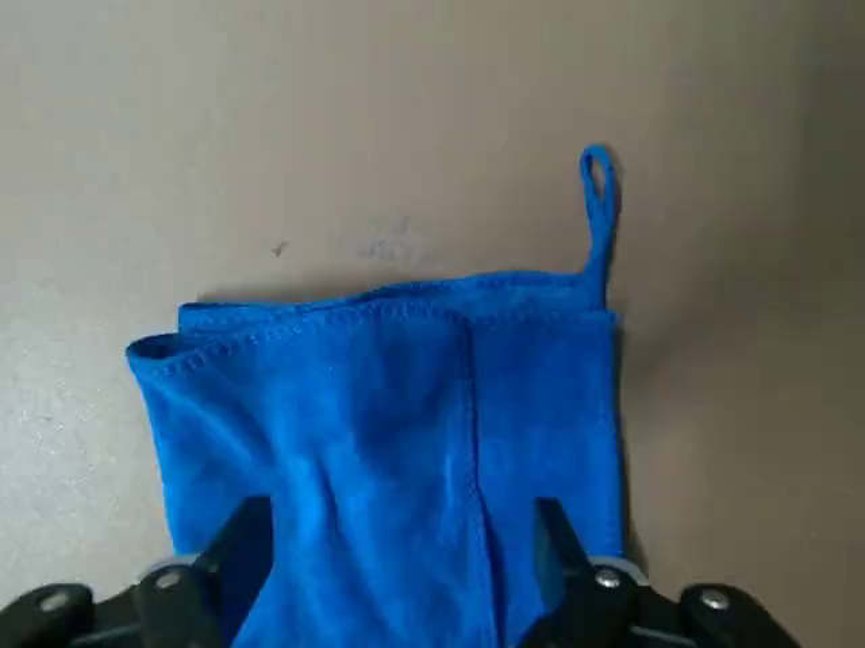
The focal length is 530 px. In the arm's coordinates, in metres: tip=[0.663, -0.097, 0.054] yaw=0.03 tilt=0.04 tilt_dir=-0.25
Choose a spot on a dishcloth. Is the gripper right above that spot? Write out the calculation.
Dishcloth: pixel (392, 458)
Spot straight below the gripper: (407, 465)
Offset right in the image ~ -0.006 m
Offset up in the image ~ 0.003 m
Image right, in the arm's axes = (cos(yaw), sin(yaw)) = (cos(0.03), sin(0.03)) = (1.000, 0.030)
Image up, in the arm's axes = (-sin(yaw), cos(yaw)) = (-0.030, 1.000)
Move = offset right * image right + offset up * image up = -0.006 * (1.000, 0.030) + 0.003 * (-0.030, 1.000) = (-0.006, 0.003) m
Target = tip + move = (0.663, -0.097) + (-0.006, 0.003) = (0.657, -0.094) m
Distance to move = sqrt((-0.006)**2 + 0.003**2) = 0.007 m
Lined up (within 0.02 m)? 0.007 < 0.02, so yes
